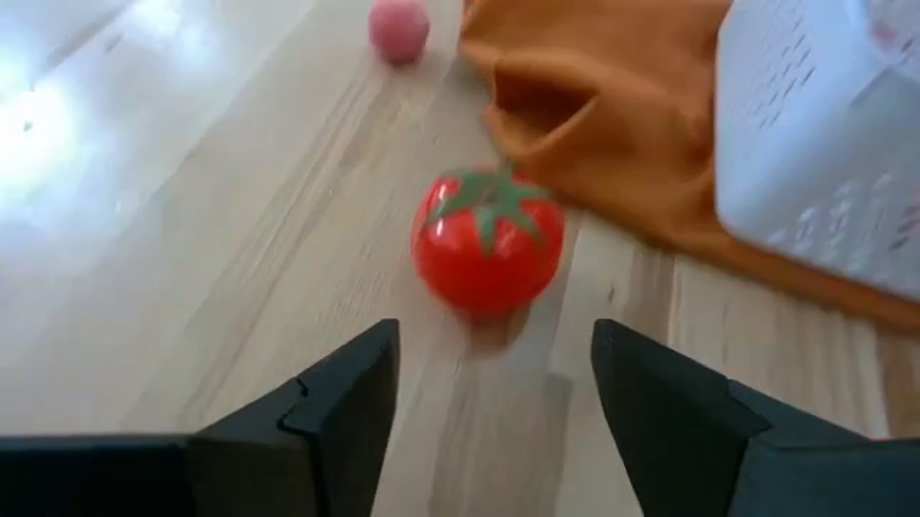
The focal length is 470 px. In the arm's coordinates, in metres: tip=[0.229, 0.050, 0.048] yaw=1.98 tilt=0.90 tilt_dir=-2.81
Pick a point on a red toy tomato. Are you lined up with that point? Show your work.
Red toy tomato: pixel (490, 220)
Where the gripper would land, going straight down: (475, 411)
Error right in the picture ≈ 0.001 m
Error up in the picture ≈ 0.047 m
Picture right, in the arm's axes = (cos(yaw), sin(yaw)) = (cos(1.98), sin(1.98)) = (-0.398, 0.917)
Picture up, in the arm's axes = (-sin(yaw), cos(yaw)) = (-0.917, -0.398)
Move = error right × picture right + error up × picture up = 0.001 × (-0.398, 0.917) + 0.047 × (-0.917, -0.398) = (-0.043, -0.018) m
Goal = tip + move = (0.229, 0.050) + (-0.043, -0.018) = (0.186, 0.032) m
Length of the move = √((-0.043)² + (-0.018)²) = 0.047 m
Lined up (within 0.02 m)? 0.047 ≥ 0.02, so no
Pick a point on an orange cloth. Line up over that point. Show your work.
Orange cloth: pixel (595, 66)
Where the gripper would land, going straight down: (475, 411)
Error right in the picture ≈ 0.053 m
Error up in the picture ≈ 0.144 m
Picture right, in the arm's axes = (cos(yaw), sin(yaw)) = (cos(1.98), sin(1.98)) = (-0.398, 0.917)
Picture up, in the arm's axes = (-sin(yaw), cos(yaw)) = (-0.917, -0.398)
Move = error right × picture right + error up × picture up = 0.053 × (-0.398, 0.917) + 0.144 × (-0.917, -0.398) = (-0.153, -0.009) m
Goal = tip + move = (0.229, 0.050) + (-0.153, -0.009) = (0.076, 0.041) m
Length of the move = √((-0.153)² + (-0.009)²) = 0.153 m
Already lined up (within 0.02 m)? 0.153 ≥ 0.02, so no
